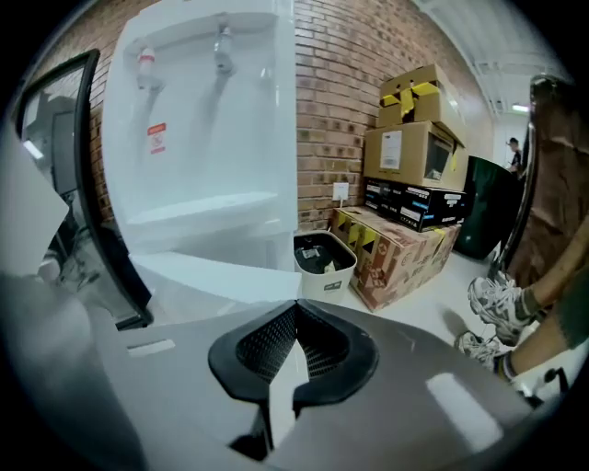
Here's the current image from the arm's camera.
| small white bin pixel | (323, 261) |
| more distant: the spot at (325, 213) or the spot at (291, 335) | the spot at (325, 213) |
